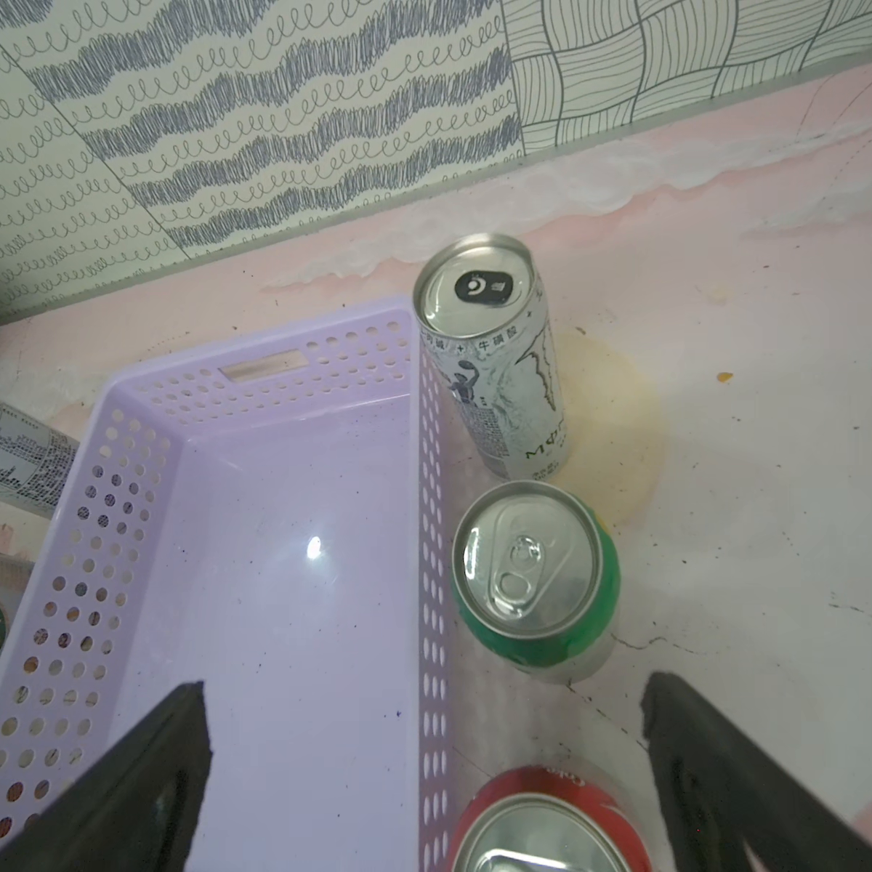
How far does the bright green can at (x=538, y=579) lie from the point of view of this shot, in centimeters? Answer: 17.5
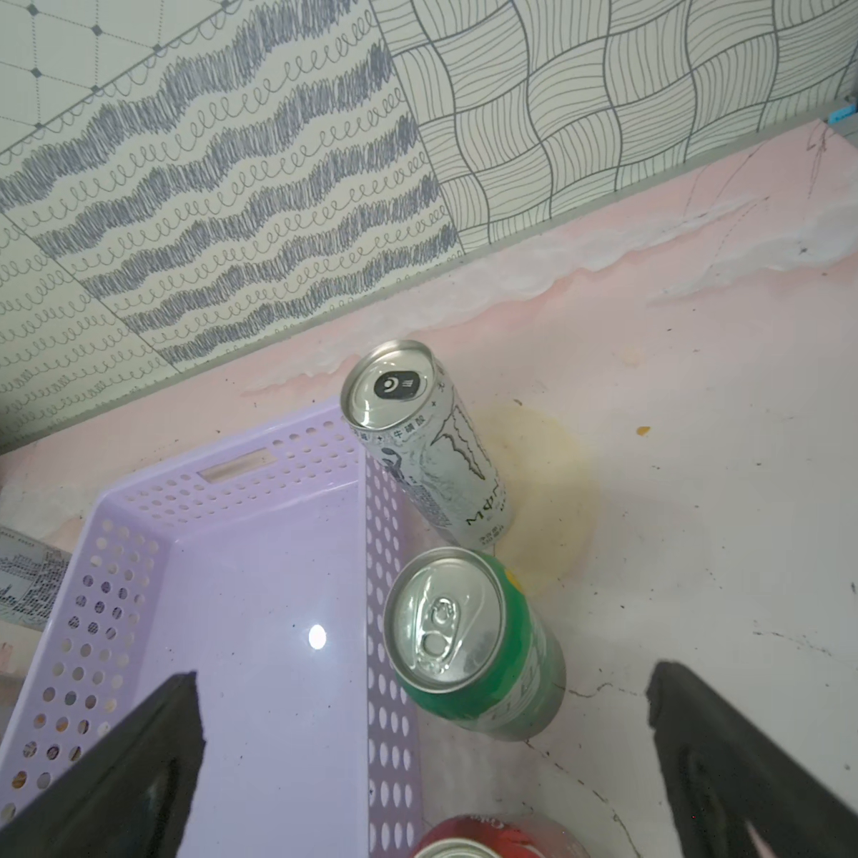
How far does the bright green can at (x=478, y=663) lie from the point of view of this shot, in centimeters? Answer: 18.7
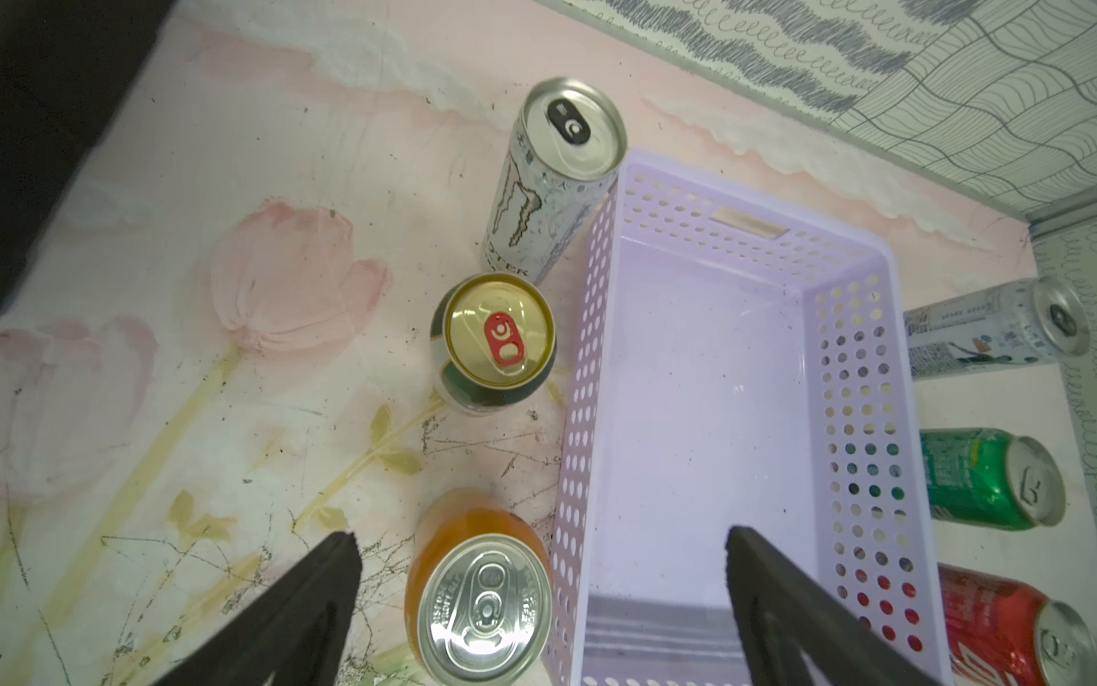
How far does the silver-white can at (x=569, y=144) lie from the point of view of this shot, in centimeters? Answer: 18.5
